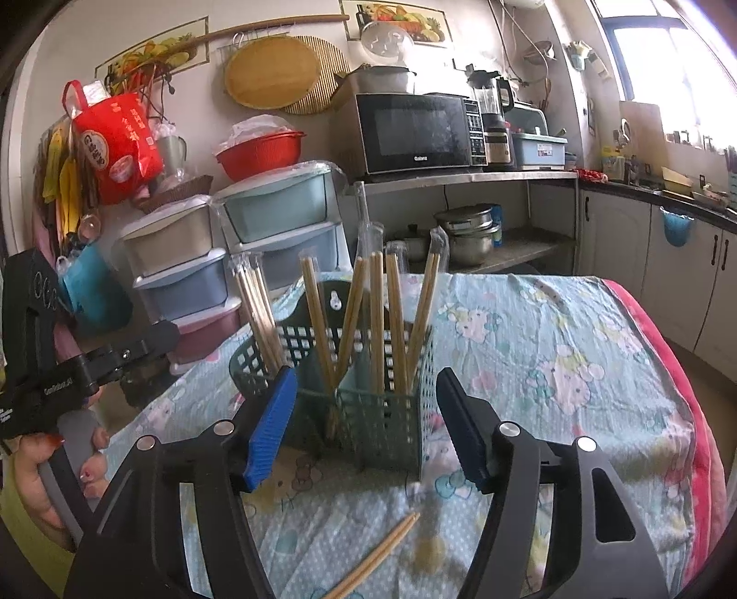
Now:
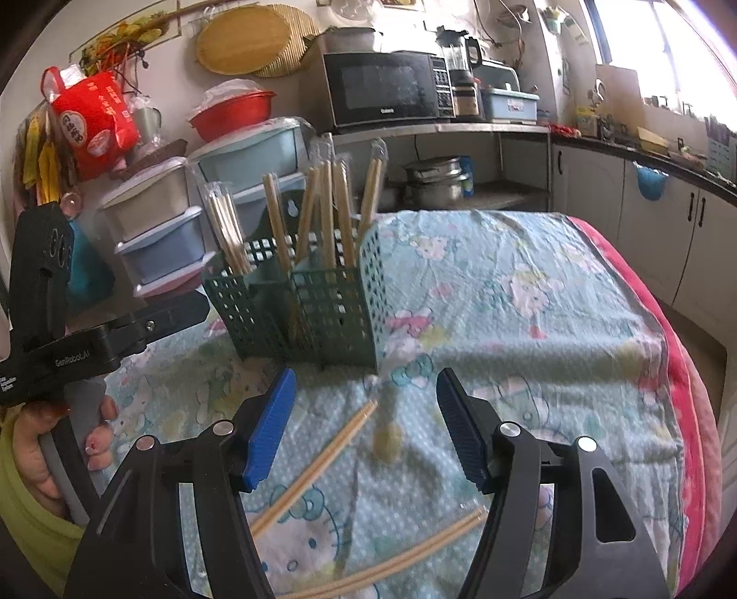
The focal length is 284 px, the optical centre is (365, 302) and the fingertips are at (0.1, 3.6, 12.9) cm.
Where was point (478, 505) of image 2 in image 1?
out of view
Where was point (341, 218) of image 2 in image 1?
[392, 319]
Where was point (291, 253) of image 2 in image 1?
[332, 349]
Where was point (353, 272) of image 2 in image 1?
[410, 400]
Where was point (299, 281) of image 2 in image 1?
[346, 399]
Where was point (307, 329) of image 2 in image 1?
[346, 428]
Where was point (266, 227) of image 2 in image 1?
[303, 315]
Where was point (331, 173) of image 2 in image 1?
[383, 268]
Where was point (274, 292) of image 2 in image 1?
[316, 401]
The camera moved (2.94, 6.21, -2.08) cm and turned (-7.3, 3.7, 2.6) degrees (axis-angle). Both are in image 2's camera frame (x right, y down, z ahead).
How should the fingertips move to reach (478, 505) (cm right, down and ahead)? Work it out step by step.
Same point in image 1: out of view, so can't triangulate
Estimated depth ≈ 13.7 cm
Right of the camera ≈ 7.2 cm
Down from the camera ≈ 13.0 cm
From the fingertips = (right, down, depth) - fingertips = (7.2, 13.0, 13.7) - (0.1, 3.6, 12.9) = (7.1, 9.4, 0.8) cm
If I closed now, would that point be between the fingertips? no
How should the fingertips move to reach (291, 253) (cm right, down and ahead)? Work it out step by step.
Same point in image 1: (332, 349)
Lens distortion: small
With the camera's turn undone = (332, 349) rotated by (7.3, -3.7, -2.6) degrees = (315, 315)
Shift in y = 315 - 253 = 62 px
Pixels from centre = 315 - 302 = 13 px
Depth = (focal length * move down - pixels from centre * move ahead) / shift = (284 * 6.21 - 13 * (-2.08)) / 62 = (1763.64 - (-27.04)) / 62 = 1790.68 / 62 = 28.9 cm
Right of the camera ≈ -7.8 cm
Down from the camera ≈ -5.2 cm
From the fingertips = (right, down, depth) - fingertips = (-7.8, -5.2, 28.9) - (0.1, 3.6, 12.9) = (-7.9, -8.8, 16.0) cm
If I closed now, would that point be between the fingertips? no
